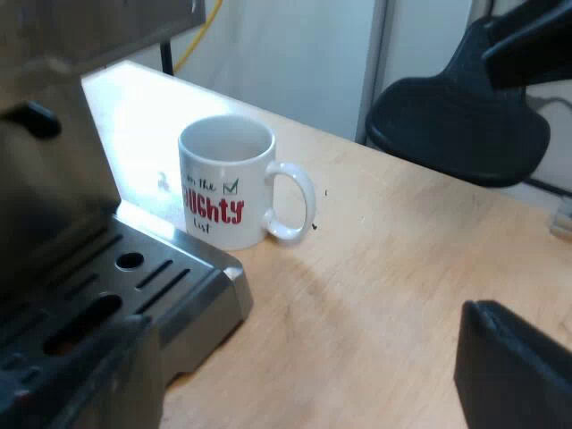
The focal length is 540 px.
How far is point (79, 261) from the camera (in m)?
0.375
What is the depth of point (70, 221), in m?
0.396
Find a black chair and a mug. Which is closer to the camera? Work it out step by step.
Black chair: at (456, 125), depth ≈ 105.6 cm
Mug: at (228, 182), depth ≈ 42.7 cm
Depths: 42.7 < 105.6
Closer: mug
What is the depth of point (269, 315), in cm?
42.4
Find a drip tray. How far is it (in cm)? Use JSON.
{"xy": [134, 277], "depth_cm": 36.6}
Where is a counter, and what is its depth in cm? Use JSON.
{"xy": [384, 295], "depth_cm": 45.1}
